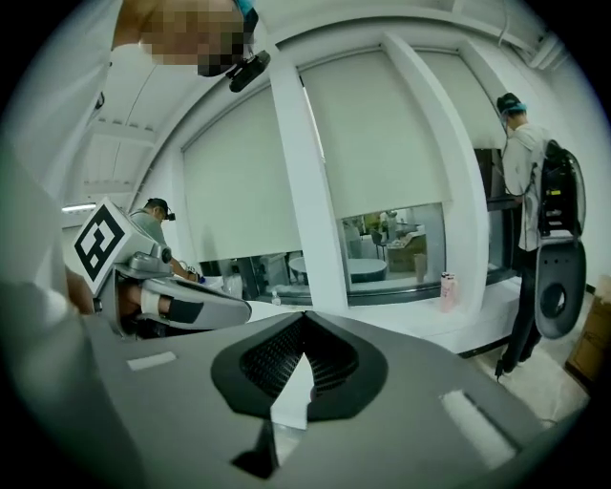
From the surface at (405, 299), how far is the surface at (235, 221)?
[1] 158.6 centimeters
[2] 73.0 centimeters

[1] 158.6 centimeters

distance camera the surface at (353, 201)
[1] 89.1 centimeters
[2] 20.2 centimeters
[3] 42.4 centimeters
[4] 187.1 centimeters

[1] 89.1 centimeters

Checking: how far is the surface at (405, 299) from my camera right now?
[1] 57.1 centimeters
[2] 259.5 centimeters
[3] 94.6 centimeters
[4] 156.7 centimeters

[3] 94.6 centimeters

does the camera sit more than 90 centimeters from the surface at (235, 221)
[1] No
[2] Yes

[2] Yes

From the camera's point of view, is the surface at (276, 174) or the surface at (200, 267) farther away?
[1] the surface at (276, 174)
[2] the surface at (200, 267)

[2] the surface at (200, 267)

